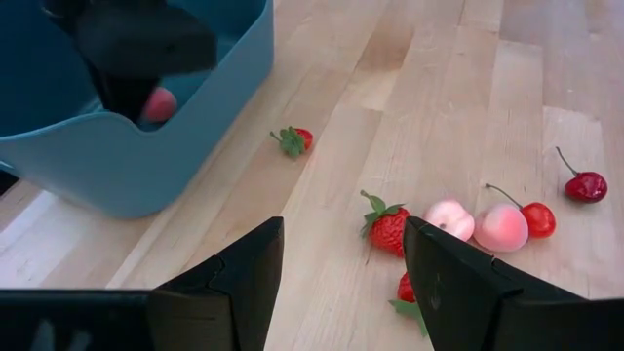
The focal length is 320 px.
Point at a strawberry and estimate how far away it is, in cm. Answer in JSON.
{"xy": [295, 141], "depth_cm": 27.6}
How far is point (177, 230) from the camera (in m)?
0.247
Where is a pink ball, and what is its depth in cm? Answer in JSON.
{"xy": [501, 228], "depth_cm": 20.4}
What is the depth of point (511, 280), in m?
0.063
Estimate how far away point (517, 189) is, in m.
0.251
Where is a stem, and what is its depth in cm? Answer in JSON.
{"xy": [488, 185], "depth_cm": 25.3}
